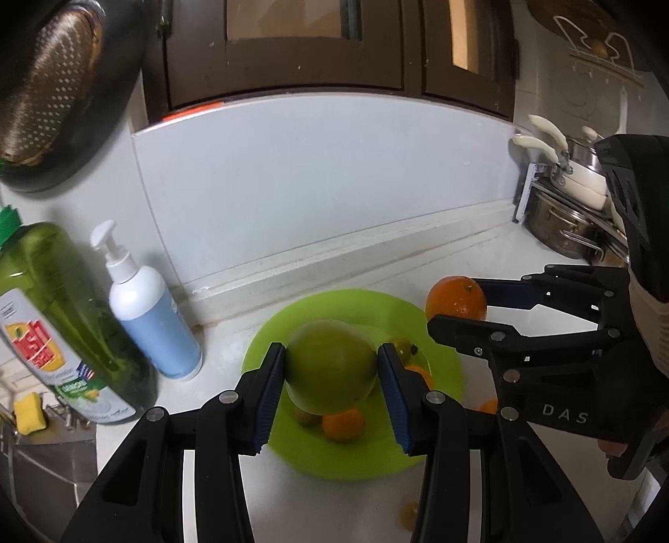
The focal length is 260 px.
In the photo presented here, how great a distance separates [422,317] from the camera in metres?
0.283

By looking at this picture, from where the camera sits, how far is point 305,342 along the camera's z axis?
0.108m

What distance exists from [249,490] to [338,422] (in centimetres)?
10.3

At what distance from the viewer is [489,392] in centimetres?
21.9

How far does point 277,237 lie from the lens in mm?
305

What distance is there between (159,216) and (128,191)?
46 millimetres

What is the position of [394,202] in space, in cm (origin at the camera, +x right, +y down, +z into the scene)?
(9.3, -11.8, 35.4)

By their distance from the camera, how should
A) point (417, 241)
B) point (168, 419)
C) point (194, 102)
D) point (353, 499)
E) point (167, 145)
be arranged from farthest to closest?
1. point (417, 241)
2. point (194, 102)
3. point (167, 145)
4. point (353, 499)
5. point (168, 419)

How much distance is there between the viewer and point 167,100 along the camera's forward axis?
0.195 metres

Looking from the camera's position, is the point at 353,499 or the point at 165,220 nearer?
the point at 353,499

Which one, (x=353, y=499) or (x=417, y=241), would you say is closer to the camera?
(x=353, y=499)

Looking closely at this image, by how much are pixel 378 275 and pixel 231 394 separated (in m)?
0.321

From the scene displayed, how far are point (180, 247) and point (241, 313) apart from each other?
11.9 cm

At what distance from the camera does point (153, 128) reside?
0.543ft

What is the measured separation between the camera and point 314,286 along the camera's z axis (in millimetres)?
355

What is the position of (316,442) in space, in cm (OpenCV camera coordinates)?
(-1.3, 13.4, 18.7)

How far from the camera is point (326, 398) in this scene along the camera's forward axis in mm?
101

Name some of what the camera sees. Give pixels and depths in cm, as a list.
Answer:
- large green fruit (330, 371): 10.1 cm
